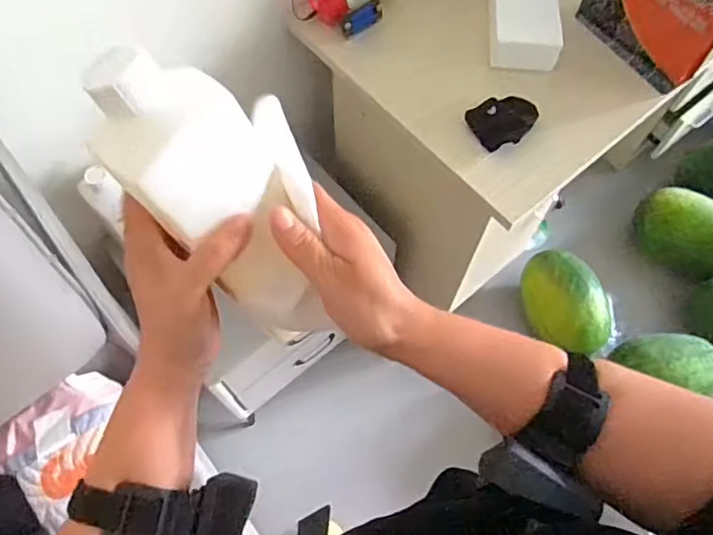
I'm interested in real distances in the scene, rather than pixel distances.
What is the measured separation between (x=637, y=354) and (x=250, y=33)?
3.665ft

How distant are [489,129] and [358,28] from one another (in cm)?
30.5

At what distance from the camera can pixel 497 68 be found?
1148 mm

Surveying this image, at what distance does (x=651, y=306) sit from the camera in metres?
1.862

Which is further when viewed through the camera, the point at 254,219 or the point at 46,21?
the point at 46,21

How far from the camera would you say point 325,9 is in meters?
1.059

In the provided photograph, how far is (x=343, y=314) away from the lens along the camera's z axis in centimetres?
35.8

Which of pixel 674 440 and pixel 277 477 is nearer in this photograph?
pixel 674 440

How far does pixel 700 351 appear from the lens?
1.373 meters

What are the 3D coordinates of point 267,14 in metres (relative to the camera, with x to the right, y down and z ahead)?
(-0.159, -0.455, 1.015)

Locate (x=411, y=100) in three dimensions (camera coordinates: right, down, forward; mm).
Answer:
(117, -356, 1205)

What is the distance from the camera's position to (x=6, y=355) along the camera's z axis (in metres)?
1.250

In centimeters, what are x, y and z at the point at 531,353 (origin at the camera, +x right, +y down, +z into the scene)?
(10.9, 5.4, 35.3)

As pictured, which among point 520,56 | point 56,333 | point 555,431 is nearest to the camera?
point 555,431

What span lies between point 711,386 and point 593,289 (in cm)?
35.0

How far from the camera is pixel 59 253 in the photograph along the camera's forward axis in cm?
86.4

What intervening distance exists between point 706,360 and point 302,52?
46.41 inches

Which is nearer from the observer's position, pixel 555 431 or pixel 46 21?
pixel 555 431

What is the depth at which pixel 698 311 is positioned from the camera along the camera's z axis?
5.428 feet

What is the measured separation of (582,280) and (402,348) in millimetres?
1203

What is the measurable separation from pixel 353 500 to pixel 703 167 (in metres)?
1.397

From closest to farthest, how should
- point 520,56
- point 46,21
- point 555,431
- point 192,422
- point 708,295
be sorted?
1. point 555,431
2. point 192,422
3. point 46,21
4. point 520,56
5. point 708,295

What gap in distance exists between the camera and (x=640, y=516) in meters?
0.359
